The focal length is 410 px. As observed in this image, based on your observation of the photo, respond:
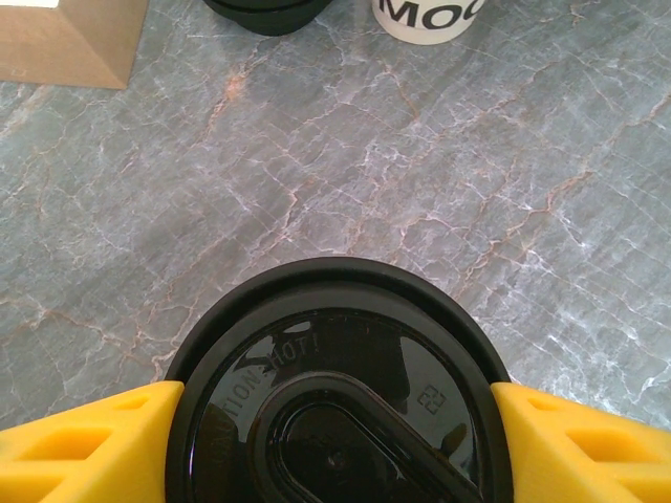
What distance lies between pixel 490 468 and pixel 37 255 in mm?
231

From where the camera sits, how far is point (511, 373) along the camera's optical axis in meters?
0.188

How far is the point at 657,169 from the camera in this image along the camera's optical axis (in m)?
0.205

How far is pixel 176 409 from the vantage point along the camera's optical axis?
0.087 meters

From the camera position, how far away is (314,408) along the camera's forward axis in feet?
0.278

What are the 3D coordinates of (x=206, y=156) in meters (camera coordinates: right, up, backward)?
(-0.067, 0.051, -0.220)

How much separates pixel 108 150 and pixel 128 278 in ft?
0.241

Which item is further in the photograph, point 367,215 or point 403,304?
point 367,215

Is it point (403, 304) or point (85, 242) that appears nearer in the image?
point (403, 304)

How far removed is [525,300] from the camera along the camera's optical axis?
195 mm

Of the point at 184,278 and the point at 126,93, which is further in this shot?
the point at 126,93

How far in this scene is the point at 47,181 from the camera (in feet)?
0.729

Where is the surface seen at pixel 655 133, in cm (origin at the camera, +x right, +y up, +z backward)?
(16.7, 6.1, -20.9)

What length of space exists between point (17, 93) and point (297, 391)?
0.260m

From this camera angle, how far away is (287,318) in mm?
88

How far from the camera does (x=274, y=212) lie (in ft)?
0.694

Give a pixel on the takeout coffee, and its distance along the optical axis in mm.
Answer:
(336, 390), 84 mm

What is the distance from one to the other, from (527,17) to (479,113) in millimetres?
67
